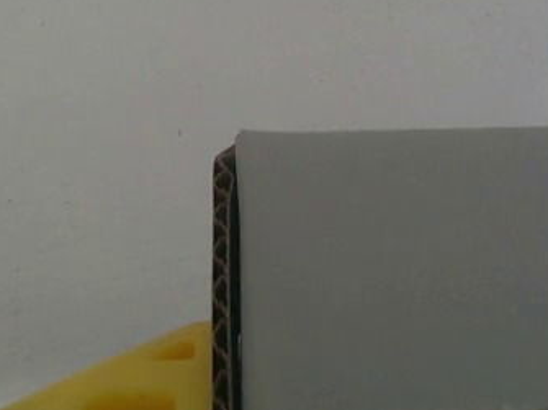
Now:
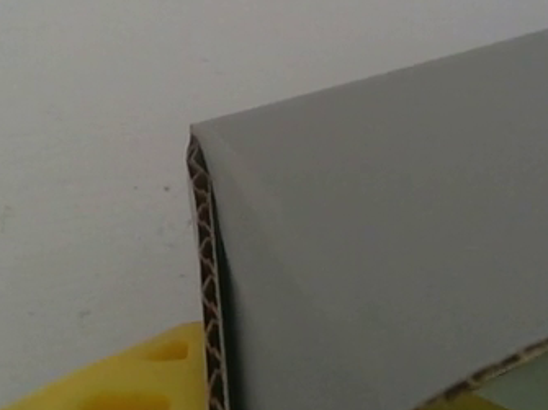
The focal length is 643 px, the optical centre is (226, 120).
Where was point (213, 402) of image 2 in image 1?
on the gripper
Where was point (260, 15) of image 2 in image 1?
[25, 5]
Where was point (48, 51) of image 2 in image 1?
out of view
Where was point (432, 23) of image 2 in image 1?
[197, 13]
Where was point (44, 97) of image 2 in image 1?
out of view
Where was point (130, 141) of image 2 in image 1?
out of view
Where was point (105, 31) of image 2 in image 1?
out of view
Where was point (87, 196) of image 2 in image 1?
out of view
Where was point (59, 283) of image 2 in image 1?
out of view
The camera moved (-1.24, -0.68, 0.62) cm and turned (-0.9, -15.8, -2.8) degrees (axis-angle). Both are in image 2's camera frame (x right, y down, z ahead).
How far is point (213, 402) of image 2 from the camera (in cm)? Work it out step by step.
Match in image 1: it moves with the camera, so can't triangulate
Estimated depth: about 6.8 cm
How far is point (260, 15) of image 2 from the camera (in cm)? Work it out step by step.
Match in image 1: (25, 5)
Lens distortion: small
Corrected for the turn = (25, 5) rotated by (0.9, 15.8, 2.8) degrees = (214, -5)
Shift in x = 214 - 260 = -46 px
Pixels from centre = 214 - 226 = -12 px
Depth = (focal length * move right - pixels from centre * move ahead) / shift = (643 * (-1.24) - (-12) * 0.62) / (-46) = (-797.32 - (-7.44)) / (-46) = -789.88 / (-46) = 17.2 cm
